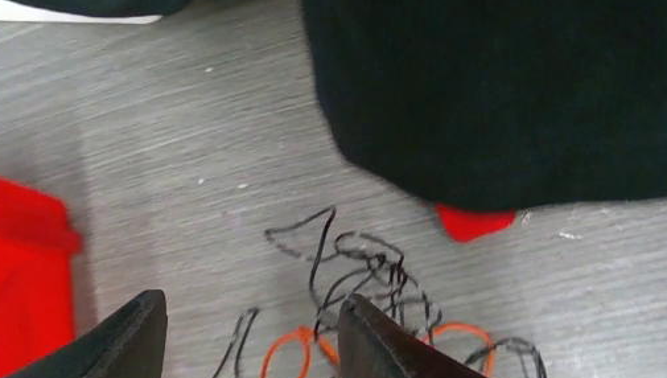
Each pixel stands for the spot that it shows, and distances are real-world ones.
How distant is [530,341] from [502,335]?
0.011 metres

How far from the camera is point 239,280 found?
0.262 metres

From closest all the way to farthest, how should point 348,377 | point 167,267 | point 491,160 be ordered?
point 491,160
point 348,377
point 167,267

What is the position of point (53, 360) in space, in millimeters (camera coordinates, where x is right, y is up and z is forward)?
(-48, -29, 91)

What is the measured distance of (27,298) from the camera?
229 mm

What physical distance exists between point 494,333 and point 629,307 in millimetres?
52

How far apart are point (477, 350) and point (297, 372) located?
0.077 meters

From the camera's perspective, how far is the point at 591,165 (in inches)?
3.92

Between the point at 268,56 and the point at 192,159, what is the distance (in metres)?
0.063

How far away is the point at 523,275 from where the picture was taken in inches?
9.65

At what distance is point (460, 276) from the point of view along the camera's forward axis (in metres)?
0.248

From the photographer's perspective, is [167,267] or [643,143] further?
[167,267]

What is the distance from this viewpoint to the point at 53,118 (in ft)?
0.976

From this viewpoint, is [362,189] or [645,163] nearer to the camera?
[645,163]

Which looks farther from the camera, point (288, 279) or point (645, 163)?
point (288, 279)

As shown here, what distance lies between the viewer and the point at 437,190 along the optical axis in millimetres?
107

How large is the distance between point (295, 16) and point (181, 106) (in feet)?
0.235

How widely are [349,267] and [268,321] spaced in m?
0.044

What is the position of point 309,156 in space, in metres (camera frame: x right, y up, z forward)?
(-0.012, 0.015, 0.271)

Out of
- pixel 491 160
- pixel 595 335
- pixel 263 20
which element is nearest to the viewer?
pixel 491 160

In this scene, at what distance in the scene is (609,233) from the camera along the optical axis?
244 mm

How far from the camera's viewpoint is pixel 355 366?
115mm

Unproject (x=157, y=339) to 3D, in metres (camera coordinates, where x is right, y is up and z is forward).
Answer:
(-0.041, -0.035, 0.129)
